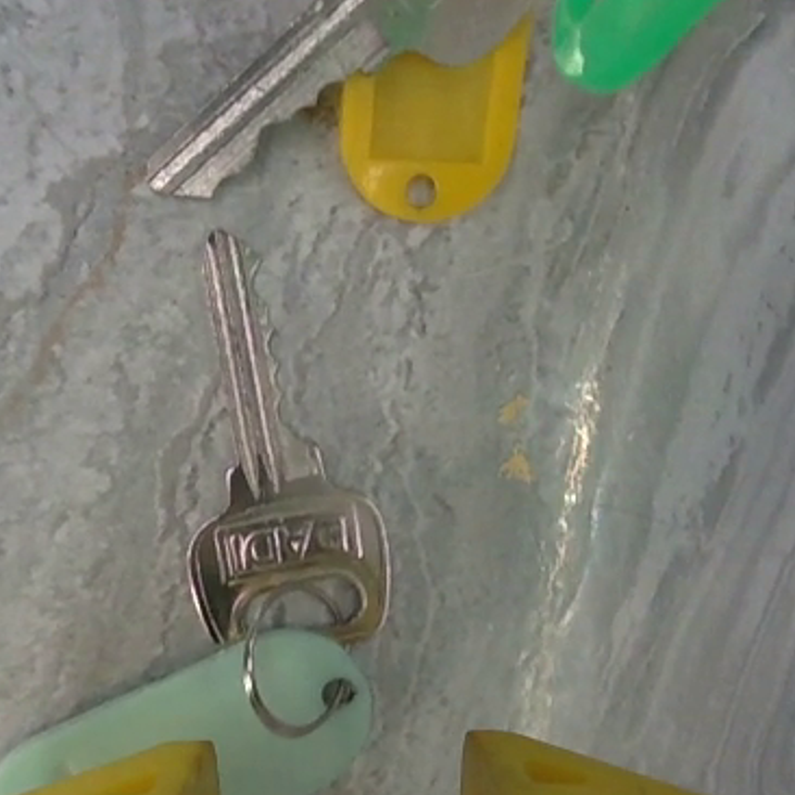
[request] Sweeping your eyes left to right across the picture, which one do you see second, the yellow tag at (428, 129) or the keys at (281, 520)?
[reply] the yellow tag
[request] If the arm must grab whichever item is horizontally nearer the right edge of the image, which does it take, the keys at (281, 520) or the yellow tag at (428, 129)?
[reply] the yellow tag
